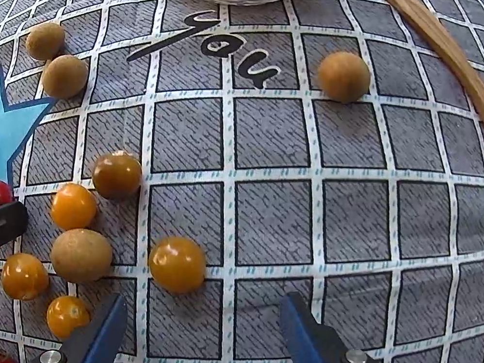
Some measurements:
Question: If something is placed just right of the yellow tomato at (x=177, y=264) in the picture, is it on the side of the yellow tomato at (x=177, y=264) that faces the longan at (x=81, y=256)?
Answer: no

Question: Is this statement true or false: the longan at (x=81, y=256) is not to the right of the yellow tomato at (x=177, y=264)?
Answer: true

